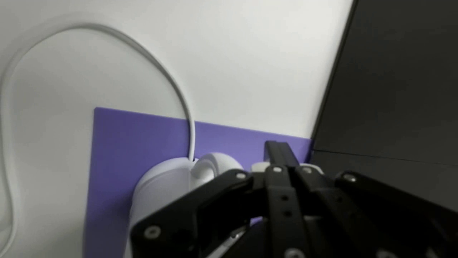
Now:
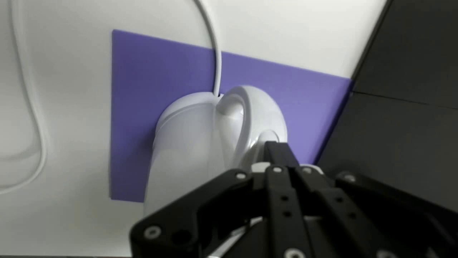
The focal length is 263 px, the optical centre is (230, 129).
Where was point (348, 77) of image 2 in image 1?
[308, 137]
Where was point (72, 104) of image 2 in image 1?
[50, 176]
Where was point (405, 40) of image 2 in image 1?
[350, 105]
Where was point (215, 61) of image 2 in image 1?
[189, 130]
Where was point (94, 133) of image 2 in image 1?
[71, 204]
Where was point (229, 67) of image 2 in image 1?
[202, 135]
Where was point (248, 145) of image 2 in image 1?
hidden
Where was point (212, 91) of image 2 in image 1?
[187, 156]
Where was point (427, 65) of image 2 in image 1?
[372, 124]
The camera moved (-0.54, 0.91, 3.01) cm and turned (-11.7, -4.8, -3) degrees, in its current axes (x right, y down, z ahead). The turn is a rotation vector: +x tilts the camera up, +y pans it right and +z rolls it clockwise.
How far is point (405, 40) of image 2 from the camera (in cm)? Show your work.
Match in image 1: (350, 105)
Lens distortion: small
Without the rotation = (350, 105) rotated by (11.7, 4.8, 3) degrees = (386, 54)
Shift in x = 386 - 405 = -19 px
Pixels from centre = 386 - 230 = 156 px
Depth = (focal length * move right - pixels from centre * move ahead) / shift = (263 * (-0.54) - 156 * 3.01) / (-19) = (-142.02 - 469.56) / (-19) = -611.58 / (-19) = 32.2 cm
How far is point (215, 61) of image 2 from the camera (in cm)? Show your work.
Match in image 1: (189, 130)
Lens distortion: small
Without the rotation = (189, 130) rotated by (11.7, 4.8, 3) degrees = (212, 74)
Shift in y = 74 - 61 = 13 px
Pixels from centre = 74 - 129 = -55 px
Depth = (focal length * move down - pixels from centre * move ahead) / shift = (263 * 0.91 - (-55) * 3.01) / 13 = (239.33 - (-165.55)) / 13 = 404.88 / 13 = 31.1 cm
